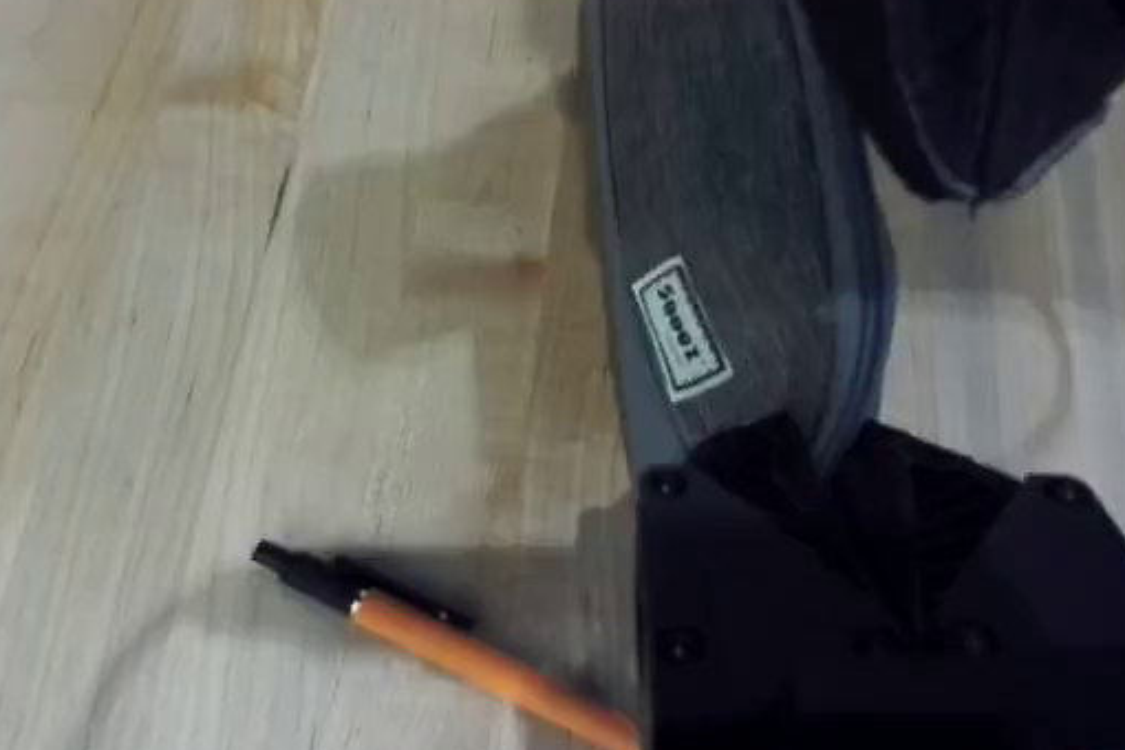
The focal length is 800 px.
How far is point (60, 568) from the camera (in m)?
0.223
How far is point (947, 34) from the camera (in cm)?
11.9
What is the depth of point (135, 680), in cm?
21.7
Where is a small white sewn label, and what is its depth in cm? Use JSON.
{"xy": [693, 358], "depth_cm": 22.2}
